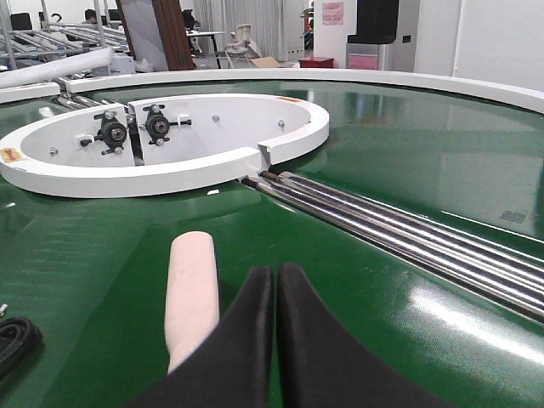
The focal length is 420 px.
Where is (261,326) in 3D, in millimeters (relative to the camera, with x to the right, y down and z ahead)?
(-2, 28, 84)

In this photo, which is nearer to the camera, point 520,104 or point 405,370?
point 405,370

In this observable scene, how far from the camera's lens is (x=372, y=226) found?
508 millimetres

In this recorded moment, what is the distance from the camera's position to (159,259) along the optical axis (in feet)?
1.496

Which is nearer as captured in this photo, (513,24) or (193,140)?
(193,140)

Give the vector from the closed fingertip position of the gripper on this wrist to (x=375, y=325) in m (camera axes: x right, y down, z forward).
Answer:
(0.084, 0.083, 0.227)

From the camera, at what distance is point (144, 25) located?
206.4 cm

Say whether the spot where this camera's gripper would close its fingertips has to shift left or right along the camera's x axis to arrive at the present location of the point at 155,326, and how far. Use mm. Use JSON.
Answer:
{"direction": "left", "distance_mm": 100}

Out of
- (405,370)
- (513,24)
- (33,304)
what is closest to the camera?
(405,370)

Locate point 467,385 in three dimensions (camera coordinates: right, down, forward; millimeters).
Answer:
(133, 135, 290)

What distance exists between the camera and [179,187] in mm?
607

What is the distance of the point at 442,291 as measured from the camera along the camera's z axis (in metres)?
0.387

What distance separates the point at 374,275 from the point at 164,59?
188.7 centimetres

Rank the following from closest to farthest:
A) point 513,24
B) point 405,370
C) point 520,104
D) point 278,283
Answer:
1. point 278,283
2. point 405,370
3. point 520,104
4. point 513,24

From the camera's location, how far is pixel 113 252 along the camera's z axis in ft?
1.548

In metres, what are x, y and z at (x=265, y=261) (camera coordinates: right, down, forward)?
(-0.008, 0.077, 0.445)

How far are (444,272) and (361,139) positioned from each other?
0.475 m

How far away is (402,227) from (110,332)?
33.6 centimetres

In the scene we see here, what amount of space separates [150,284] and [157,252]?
0.062 m

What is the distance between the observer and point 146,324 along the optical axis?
362 millimetres

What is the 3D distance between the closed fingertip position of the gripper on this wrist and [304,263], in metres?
0.323

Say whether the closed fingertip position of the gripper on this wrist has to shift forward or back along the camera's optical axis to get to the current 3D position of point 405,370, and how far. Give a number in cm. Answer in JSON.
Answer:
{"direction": "forward", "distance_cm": 18.4}

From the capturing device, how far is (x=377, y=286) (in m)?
0.396

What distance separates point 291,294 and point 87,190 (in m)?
0.567

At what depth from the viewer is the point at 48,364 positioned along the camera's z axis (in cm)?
32.5

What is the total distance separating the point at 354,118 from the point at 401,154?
28.4cm

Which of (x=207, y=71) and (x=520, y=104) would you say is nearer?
(x=520, y=104)
